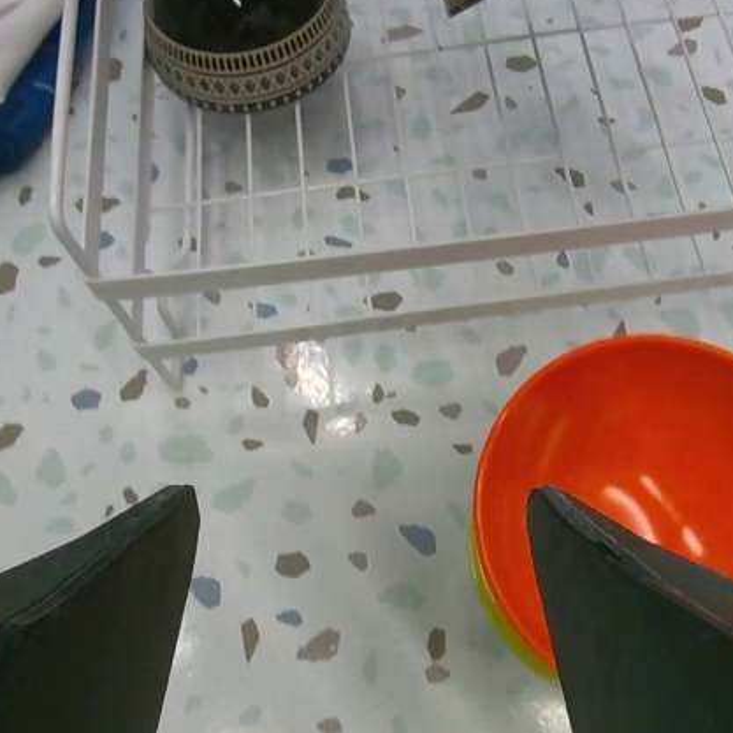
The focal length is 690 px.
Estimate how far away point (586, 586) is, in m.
0.111
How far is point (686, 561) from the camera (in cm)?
10.0
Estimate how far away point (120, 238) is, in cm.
39.6
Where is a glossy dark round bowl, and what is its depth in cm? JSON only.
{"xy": [236, 50], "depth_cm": 33.6}
